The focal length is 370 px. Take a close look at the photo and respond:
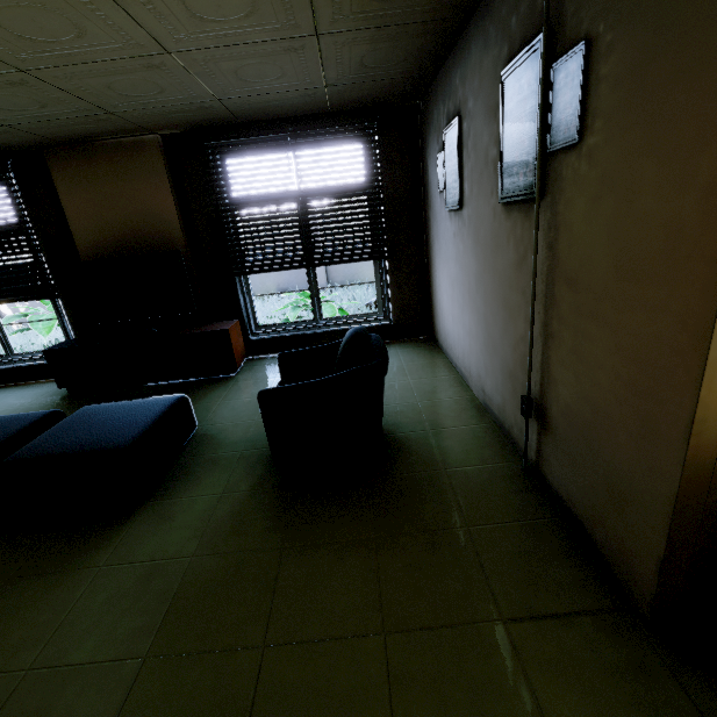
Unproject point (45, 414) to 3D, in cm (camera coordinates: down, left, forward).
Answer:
(47, 262, 313)

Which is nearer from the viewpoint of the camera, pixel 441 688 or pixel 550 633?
pixel 441 688

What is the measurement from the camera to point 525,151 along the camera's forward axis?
194 cm

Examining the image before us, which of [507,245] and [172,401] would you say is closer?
[507,245]

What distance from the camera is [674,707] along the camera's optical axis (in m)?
1.22

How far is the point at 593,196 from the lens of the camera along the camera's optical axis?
148 cm

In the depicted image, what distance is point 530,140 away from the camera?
1877 millimetres

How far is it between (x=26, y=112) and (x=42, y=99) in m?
0.39

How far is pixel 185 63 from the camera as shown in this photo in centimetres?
266

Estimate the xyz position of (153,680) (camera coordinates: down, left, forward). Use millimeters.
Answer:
(1268, 806, 1474)

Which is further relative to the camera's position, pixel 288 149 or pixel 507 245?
pixel 288 149

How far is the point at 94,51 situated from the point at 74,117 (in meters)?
1.49

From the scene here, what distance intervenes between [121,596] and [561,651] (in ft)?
6.52

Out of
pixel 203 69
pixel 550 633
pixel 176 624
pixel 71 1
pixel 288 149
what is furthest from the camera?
pixel 288 149

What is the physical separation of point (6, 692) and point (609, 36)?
11.0ft

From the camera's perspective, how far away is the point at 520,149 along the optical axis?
2.00 metres

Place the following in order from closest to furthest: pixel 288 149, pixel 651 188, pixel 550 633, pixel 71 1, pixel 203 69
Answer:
pixel 651 188 < pixel 550 633 < pixel 71 1 < pixel 203 69 < pixel 288 149

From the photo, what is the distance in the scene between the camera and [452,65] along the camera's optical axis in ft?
9.83

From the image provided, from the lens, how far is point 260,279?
1106cm

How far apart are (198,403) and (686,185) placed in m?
4.01

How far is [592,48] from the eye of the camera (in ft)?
4.56

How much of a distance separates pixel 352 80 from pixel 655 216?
3147 millimetres

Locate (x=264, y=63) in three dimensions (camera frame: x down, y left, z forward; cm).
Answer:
(-224, 71, 280)
